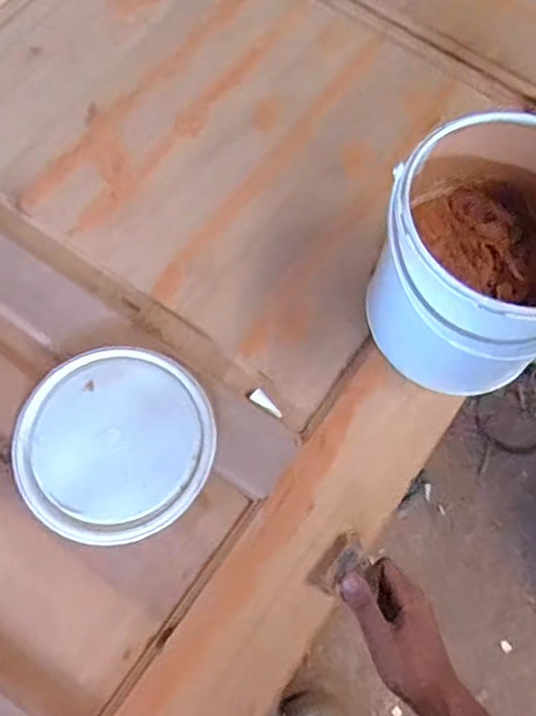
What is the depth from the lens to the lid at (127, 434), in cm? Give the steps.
Opposite edges: (10, 443), (217, 443)
Actual size across the view ~ 18.8 cm
Size in the image = 217 - 10 = 207 px
Focal length ~ 650 px
Distance = focal length * actual size / size in the image = 650 * 18.8 / 207 = 59.0 cm
